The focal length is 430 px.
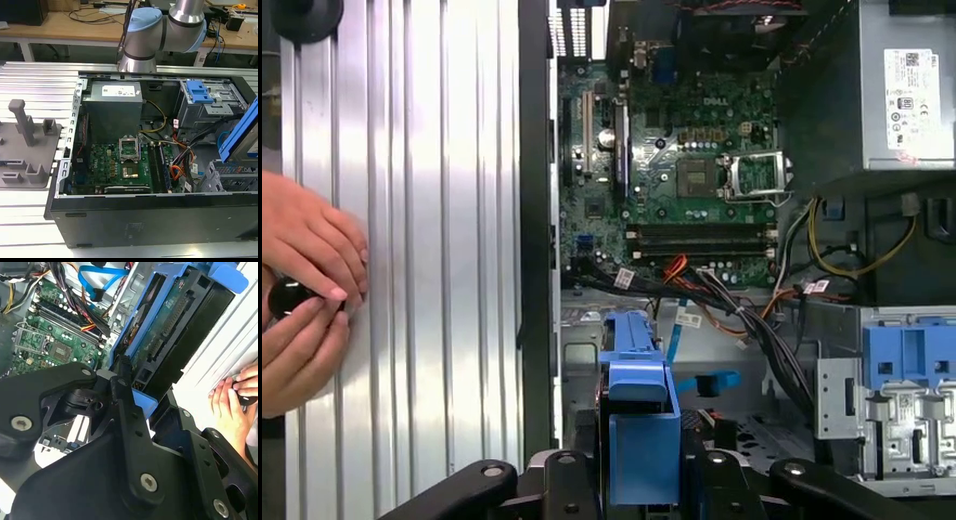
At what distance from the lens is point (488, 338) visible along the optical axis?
0.471 m

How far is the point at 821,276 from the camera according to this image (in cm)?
44.7

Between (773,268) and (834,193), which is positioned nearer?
(834,193)

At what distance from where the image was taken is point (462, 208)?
472 millimetres

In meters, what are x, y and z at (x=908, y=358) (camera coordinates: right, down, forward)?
(0.224, 0.070, 0.315)

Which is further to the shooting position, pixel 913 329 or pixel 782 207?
pixel 782 207

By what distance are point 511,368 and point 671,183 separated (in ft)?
0.871

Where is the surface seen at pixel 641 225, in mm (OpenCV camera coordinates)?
(37, -41, 456)

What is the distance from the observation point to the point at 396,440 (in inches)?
18.49

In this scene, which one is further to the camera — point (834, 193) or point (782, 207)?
point (782, 207)

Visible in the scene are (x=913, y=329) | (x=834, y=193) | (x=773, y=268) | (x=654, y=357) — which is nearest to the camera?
(x=654, y=357)

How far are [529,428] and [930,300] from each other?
367mm

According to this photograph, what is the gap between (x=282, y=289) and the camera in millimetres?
417

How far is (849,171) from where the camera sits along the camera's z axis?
345 millimetres

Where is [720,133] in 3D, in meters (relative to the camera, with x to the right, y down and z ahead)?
(0.122, -0.140, 0.460)

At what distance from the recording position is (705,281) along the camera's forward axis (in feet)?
1.366

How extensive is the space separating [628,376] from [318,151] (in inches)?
19.51

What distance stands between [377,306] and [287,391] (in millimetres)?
112

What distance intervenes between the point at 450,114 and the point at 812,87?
0.373 meters

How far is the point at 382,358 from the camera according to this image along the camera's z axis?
1.536ft

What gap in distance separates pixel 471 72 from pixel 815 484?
0.500m

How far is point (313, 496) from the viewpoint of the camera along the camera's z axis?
467 mm

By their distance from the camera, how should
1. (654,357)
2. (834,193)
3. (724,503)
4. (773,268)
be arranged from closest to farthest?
(724,503)
(654,357)
(834,193)
(773,268)
